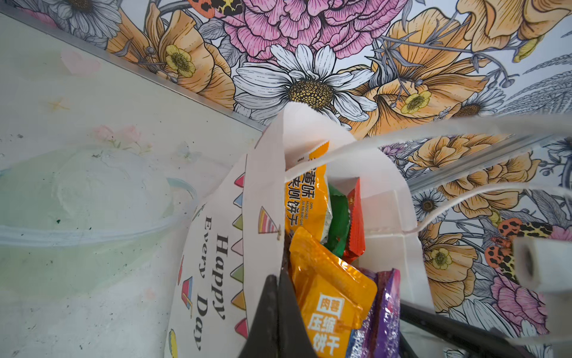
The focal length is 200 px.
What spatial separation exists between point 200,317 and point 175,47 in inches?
17.30

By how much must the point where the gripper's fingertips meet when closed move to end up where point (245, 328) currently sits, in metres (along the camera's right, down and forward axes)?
(-0.016, 0.025, 0.010)

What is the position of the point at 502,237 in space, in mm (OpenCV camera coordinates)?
(612, 165, 548)

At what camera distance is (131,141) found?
34.1 cm

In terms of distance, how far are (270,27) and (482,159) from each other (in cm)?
71.9

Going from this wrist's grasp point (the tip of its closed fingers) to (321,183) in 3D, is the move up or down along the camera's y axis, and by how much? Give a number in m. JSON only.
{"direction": "up", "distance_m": 0.043}

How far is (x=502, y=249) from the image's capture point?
0.54 meters

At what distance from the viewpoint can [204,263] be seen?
0.513 ft

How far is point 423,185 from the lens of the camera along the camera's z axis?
74.5 centimetres

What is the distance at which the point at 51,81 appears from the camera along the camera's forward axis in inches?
12.44

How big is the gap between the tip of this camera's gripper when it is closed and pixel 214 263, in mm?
67

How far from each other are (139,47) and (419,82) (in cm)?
59.1

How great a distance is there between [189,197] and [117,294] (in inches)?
5.90

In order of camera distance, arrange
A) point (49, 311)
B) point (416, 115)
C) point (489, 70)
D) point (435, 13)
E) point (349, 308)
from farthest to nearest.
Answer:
1. point (416, 115)
2. point (489, 70)
3. point (435, 13)
4. point (49, 311)
5. point (349, 308)

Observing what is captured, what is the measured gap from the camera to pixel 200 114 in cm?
43.8

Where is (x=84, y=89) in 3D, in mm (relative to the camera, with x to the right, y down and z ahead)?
(-327, -129, 336)

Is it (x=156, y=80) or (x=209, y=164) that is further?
(x=156, y=80)

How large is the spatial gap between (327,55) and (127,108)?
1.275ft

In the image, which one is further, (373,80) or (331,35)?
(373,80)

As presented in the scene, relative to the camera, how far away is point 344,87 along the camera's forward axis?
456 mm

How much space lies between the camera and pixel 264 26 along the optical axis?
0.36 m

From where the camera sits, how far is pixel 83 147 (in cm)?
30.2

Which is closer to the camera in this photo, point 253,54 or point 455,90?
point 253,54

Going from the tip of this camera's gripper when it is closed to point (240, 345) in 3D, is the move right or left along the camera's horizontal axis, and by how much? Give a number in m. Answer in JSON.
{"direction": "left", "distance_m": 0.019}

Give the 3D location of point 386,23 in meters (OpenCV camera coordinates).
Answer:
(0.191, -0.245, 0.354)

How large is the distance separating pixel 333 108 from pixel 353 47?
138 millimetres

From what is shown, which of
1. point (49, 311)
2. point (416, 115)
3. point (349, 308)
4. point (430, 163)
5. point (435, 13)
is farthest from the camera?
point (430, 163)
